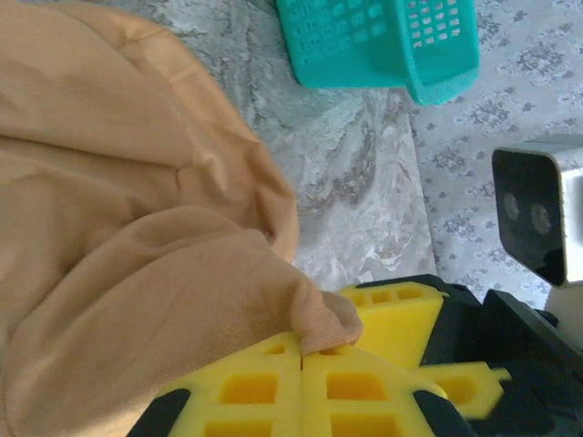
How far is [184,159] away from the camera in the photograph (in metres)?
0.177

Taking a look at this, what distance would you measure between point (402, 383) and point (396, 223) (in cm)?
41.1

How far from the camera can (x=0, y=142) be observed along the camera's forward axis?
0.119 meters

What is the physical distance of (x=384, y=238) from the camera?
0.428 metres

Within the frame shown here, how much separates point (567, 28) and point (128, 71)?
51.8 cm

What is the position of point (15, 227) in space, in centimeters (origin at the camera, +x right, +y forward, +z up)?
(-9.2, 11.6, -0.3)

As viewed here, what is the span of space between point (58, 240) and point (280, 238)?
0.130 m

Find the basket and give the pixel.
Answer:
[383,41]

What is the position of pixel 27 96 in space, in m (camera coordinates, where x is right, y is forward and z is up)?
(-0.092, 0.121, 0.042)

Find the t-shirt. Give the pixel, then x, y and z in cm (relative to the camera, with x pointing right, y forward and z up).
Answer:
(137, 273), at (-6.0, 13.4, -2.1)

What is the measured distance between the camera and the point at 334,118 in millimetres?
346

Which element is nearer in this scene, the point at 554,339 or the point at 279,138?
the point at 554,339

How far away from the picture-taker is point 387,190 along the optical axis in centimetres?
44.0

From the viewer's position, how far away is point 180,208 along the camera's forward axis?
0.558ft

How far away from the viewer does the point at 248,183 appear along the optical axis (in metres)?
0.240

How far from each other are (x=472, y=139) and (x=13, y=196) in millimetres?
564

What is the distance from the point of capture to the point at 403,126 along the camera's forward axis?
1.622 feet

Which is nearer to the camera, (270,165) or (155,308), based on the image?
(155,308)

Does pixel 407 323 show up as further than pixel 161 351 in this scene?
Yes
